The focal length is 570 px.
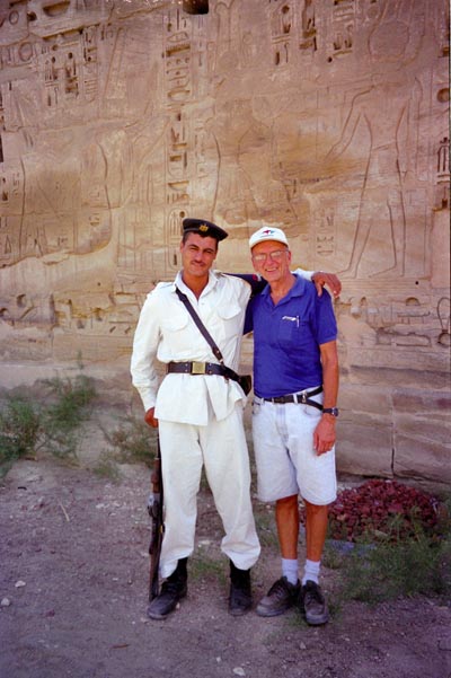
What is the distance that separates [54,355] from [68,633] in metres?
4.08

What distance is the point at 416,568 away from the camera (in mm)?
3223

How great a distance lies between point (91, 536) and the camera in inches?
155

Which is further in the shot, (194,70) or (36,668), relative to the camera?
(194,70)

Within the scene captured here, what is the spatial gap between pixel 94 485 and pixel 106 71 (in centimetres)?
416

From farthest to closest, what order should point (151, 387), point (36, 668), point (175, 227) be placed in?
point (175, 227), point (151, 387), point (36, 668)

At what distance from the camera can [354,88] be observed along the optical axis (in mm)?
4715

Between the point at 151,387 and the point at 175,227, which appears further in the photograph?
the point at 175,227

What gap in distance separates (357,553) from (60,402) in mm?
3759

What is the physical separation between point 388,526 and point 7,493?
9.79ft

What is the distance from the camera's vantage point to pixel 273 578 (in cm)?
336

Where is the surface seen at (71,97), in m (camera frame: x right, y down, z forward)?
(-1.68, -2.63, 6.24)

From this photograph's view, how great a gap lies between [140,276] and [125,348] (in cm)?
77

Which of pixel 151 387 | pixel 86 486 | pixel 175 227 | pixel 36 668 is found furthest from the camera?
pixel 175 227

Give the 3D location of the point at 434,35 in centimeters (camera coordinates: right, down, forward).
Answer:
(161, -233, 440)

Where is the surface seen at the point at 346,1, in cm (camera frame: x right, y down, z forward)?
(100, -279, 474)

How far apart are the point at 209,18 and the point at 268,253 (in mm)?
3602

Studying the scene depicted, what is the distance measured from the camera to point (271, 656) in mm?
2662

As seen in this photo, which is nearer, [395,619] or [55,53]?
[395,619]

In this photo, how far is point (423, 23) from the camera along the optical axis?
4430 millimetres

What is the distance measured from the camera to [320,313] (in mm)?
2785

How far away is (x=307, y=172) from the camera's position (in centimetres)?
498

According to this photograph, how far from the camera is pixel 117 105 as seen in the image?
19.5ft
